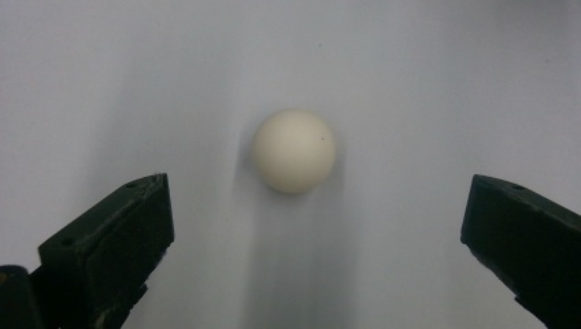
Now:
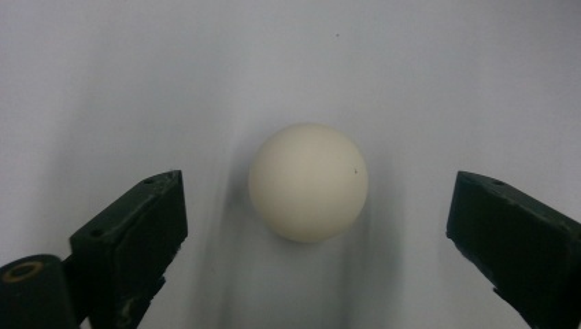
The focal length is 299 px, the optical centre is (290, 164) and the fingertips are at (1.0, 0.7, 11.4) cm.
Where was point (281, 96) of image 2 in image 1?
[275, 91]
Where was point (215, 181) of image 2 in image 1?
[226, 157]
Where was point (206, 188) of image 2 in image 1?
[218, 163]
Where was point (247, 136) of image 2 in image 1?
[249, 122]
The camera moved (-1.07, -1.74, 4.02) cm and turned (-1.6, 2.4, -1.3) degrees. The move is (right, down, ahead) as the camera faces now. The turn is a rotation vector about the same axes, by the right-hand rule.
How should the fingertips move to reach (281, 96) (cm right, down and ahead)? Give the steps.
In image 1: (275, 91)
Lens distortion: small
Without the rotation = (275, 91) rotated by (1.6, -2.4, 1.3) degrees = (264, 81)
Disparity in x = 264 - 281 = -17 px
Pixels from centre = 264 - 290 = -26 px
Depth = (focal length * move right - pixels from centre * move ahead) / disparity = (299 * (-1.07) - (-26) * 4.02) / (-17) = (-319.93 - (-104.52)) / (-17) = -215.41 / (-17) = 12.7 cm
Right of the camera = (x - centre x) * depth / focal length = (281 - 290) * 12.7 / 299 = -0.4 cm
Down from the camera = (y - centre y) * depth / focal length = (96 - 164) * 12.7 / 299 = -2.9 cm
Offset = (right, down, depth) - fingertips = (-0.4, -2.9, 12.7) - (1.0, 0.7, 11.4) = (-1.4, -3.6, 1.3) cm
Is that point where the fingertips would close? no
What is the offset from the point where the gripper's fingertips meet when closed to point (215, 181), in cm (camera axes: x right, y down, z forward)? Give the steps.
In image 1: (226, 157)
Lens distortion: small
Without the rotation = (226, 157) rotated by (1.6, -2.4, 1.3) degrees = (213, 147)
Disparity in y = 147 - 181 = -34 px
Pixels from centre = 147 - 164 = -17 px
Depth = (focal length * move down - pixels from centre * move ahead) / disparity = (299 * (-1.74) - (-17) * 4.02) / (-34) = (-520.26 - (-68.34)) / (-34) = -451.92 / (-34) = 13.3 cm
Right of the camera = (x - centre x) * depth / focal length = (215 - 290) * 13.3 / 299 = -3.3 cm
Down from the camera = (y - centre y) * depth / focal length = (181 - 164) * 13.3 / 299 = 0.8 cm
Offset = (right, down, depth) - fingertips = (-3.3, 0.8, 13.3) - (1.0, 0.7, 11.4) = (-4.3, 0.1, 1.9) cm
Is that point where the fingertips would close? no
